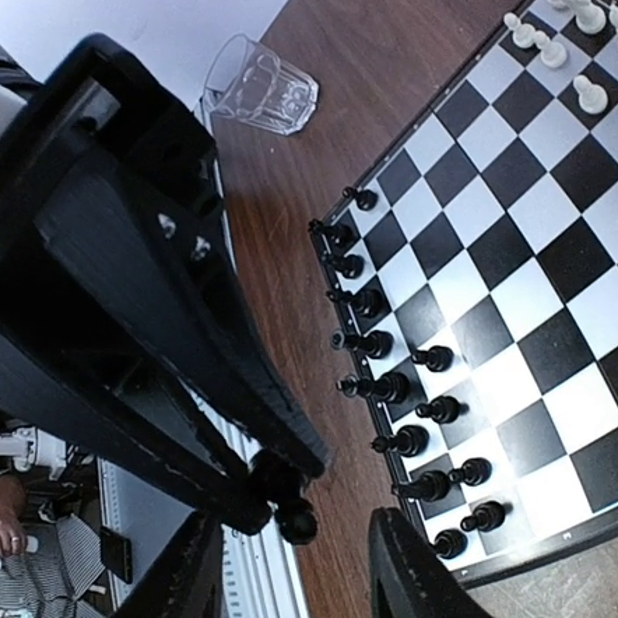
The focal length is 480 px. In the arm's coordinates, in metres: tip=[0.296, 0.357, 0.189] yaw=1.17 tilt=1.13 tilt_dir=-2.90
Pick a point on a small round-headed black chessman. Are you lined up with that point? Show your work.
Small round-headed black chessman: at (438, 358)
Spot straight below the gripper: (566, 474)
Gap right in the picture ≈ -0.064 m
Gap up in the picture ≈ 0.071 m
Picture right, in the arm's axes = (cos(yaw), sin(yaw)) = (cos(1.17), sin(1.17)) = (0.390, 0.921)
Picture up, in the arm's axes = (-sin(yaw), cos(yaw)) = (-0.921, 0.390)
Move = gap right · picture right + gap up · picture up = -0.064 · (0.390, 0.921) + 0.071 · (-0.921, 0.390) = (-0.090, -0.031) m
New position = tip + move = (0.296, 0.357) + (-0.090, -0.031) = (0.206, 0.326) m
Distance to move = √((-0.090)² + (-0.031)²) = 0.095 m
Lined up (within 0.02 m)? 0.095 ≥ 0.02, so no
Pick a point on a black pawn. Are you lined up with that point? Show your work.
Black pawn: at (443, 408)
Spot straight below the gripper: (566, 474)
Gap right in the picture ≈ -0.064 m
Gap up in the picture ≈ 0.043 m
Picture right, in the arm's axes = (cos(yaw), sin(yaw)) = (cos(1.17), sin(1.17)) = (0.390, 0.921)
Picture up, in the arm's axes = (-sin(yaw), cos(yaw)) = (-0.921, 0.390)
Move = gap right · picture right + gap up · picture up = -0.064 · (0.390, 0.921) + 0.043 · (-0.921, 0.390) = (-0.065, -0.042) m
New position = tip + move = (0.296, 0.357) + (-0.065, -0.042) = (0.231, 0.315) m
Distance to move = √((-0.065)² + (-0.042)²) = 0.077 m
Lined up (within 0.02 m)? 0.077 ≥ 0.02, so no
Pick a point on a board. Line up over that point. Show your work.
Board: at (525, 241)
Spot straight below the gripper: (566, 474)
Gap right in the picture ≈ 0.000 m
Gap up in the picture ≈ 0.118 m
Picture right, in the arm's axes = (cos(yaw), sin(yaw)) = (cos(1.17), sin(1.17)) = (0.390, 0.921)
Picture up, in the arm's axes = (-sin(yaw), cos(yaw)) = (-0.921, 0.390)
Move = gap right · picture right + gap up · picture up = 0.000 · (0.390, 0.921) + 0.118 · (-0.921, 0.390) = (-0.109, 0.046) m
New position = tip + move = (0.296, 0.357) + (-0.109, 0.046) = (0.187, 0.403) m
Distance to move = √((-0.109)² + 0.046²) = 0.118 m
Lined up before moving (within 0.02 m)? 0.118 ≥ 0.02, so no
